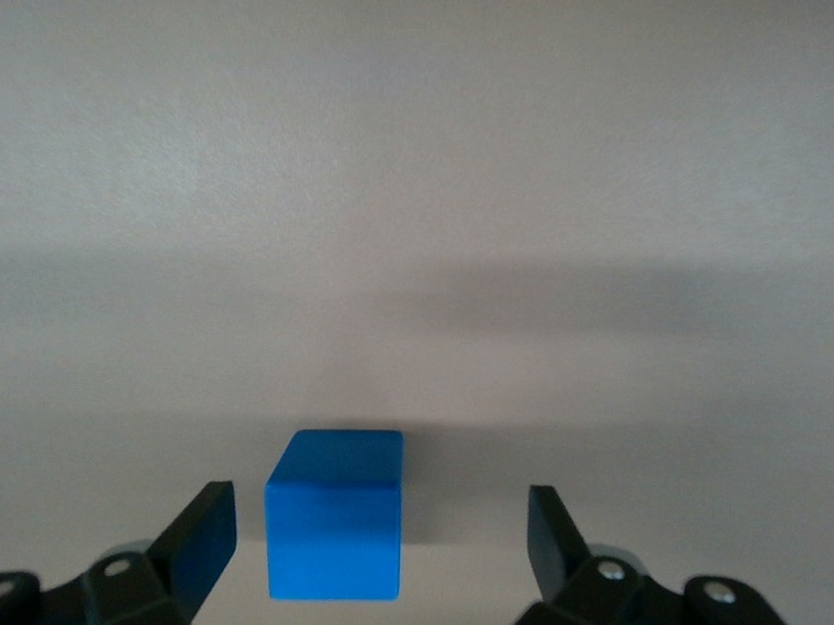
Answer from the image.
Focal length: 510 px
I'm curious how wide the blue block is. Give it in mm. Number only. 48
